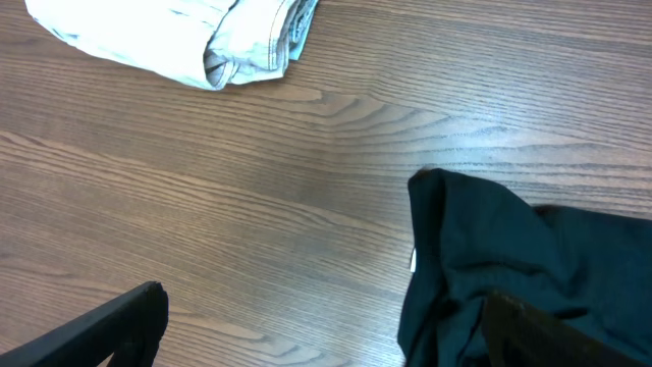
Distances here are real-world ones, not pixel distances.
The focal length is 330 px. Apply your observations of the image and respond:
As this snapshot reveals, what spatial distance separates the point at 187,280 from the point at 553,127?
428 millimetres

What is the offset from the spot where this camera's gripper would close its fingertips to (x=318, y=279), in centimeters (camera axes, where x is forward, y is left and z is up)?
(27.2, 0.9, -7.2)

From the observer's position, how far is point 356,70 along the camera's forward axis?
34.2 centimetres

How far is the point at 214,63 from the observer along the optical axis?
0.28m

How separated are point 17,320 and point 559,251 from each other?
66.0 centimetres

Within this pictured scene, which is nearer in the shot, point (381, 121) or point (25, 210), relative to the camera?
point (381, 121)

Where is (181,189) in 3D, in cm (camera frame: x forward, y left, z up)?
(38.7, 17.1, -0.5)

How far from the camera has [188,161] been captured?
1.257ft

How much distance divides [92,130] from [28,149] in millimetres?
100

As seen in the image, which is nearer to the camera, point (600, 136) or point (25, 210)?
point (600, 136)

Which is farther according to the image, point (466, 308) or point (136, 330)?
point (466, 308)

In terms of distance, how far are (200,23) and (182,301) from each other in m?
0.31

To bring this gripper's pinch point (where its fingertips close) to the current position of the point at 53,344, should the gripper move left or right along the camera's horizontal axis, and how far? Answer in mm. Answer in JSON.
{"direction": "left", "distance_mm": 49}

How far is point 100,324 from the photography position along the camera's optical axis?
0.07m

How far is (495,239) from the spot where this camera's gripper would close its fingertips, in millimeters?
250

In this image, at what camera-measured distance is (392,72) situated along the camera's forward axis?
33.6cm

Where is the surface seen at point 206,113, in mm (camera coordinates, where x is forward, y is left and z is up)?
(375, 138, 80)

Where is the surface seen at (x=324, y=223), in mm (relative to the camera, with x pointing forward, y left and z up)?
(361, 3, -43)

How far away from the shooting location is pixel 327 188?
35.7cm

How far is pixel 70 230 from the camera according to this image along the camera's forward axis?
420mm

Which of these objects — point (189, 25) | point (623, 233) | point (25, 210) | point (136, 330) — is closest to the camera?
point (136, 330)

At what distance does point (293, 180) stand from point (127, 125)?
0.707ft

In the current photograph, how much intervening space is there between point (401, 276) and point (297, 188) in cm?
14.6

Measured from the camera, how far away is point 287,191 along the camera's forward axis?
14.37 inches

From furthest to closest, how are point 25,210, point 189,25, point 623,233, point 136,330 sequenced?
1. point 25,210
2. point 623,233
3. point 189,25
4. point 136,330

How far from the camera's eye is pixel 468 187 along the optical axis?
29.6 centimetres

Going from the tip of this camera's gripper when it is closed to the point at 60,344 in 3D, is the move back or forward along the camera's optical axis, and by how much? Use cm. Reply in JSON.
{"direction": "back", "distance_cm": 3.6}
